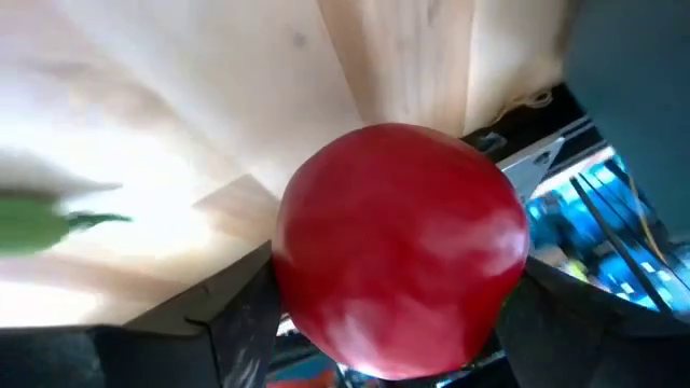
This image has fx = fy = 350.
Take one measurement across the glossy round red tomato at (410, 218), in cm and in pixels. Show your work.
True size ≈ 6.0 cm
Endpoints: (334, 359), (454, 138)
Size in the image = sqrt((454 - 334)^2 + (359 - 138)^2) = 251 px
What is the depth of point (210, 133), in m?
0.103
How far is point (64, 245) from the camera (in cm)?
11.5
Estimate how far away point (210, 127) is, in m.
0.101
